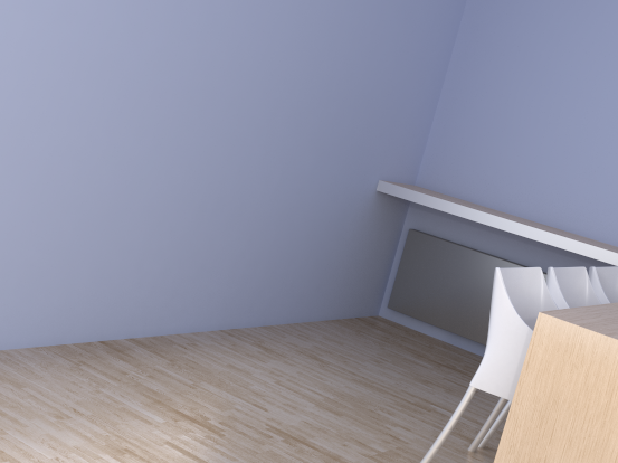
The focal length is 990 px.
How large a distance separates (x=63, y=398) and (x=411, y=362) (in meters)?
2.29

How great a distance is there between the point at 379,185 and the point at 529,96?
1.00 m

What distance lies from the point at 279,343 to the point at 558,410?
1.92m

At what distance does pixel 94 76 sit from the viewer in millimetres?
3656

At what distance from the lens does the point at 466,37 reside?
233 inches

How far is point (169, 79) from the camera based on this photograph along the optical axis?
3992 mm

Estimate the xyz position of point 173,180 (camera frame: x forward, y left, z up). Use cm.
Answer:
(420, 57, 22)

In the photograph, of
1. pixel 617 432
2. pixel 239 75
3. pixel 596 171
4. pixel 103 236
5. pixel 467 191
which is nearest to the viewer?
pixel 617 432

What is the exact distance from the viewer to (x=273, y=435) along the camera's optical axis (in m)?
3.55

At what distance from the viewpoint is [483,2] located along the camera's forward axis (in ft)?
19.2

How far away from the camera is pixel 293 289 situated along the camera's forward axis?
525cm

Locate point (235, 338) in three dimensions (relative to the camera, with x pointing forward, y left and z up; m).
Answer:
(4.73, 0.35, -0.51)

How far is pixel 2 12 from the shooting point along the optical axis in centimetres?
324

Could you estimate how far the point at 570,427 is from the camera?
124 inches

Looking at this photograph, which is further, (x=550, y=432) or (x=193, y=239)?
(x=193, y=239)

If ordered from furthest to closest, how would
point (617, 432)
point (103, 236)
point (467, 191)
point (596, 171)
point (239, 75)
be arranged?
point (467, 191), point (596, 171), point (239, 75), point (103, 236), point (617, 432)

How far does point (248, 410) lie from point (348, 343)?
60.9 inches

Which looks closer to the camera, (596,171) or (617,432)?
(617,432)

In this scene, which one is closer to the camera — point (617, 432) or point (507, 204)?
point (617, 432)

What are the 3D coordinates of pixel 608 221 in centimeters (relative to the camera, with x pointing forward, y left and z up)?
(544, -163, 5)

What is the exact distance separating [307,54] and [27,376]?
2.10 meters

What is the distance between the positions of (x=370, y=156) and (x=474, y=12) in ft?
3.77

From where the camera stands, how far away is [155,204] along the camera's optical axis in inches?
163
